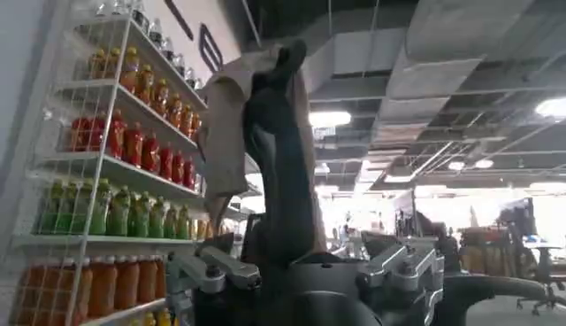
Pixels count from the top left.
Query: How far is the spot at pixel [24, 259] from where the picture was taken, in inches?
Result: Roughly 36.6 inches.
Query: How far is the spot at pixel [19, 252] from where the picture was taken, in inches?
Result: Roughly 36.2 inches.
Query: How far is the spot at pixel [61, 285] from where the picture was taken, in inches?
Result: Roughly 33.0 inches.
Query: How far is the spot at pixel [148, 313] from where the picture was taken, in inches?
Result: Roughly 46.5 inches.
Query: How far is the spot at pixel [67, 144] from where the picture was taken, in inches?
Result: Roughly 39.0 inches.
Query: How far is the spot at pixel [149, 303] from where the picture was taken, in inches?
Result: Roughly 43.9 inches.
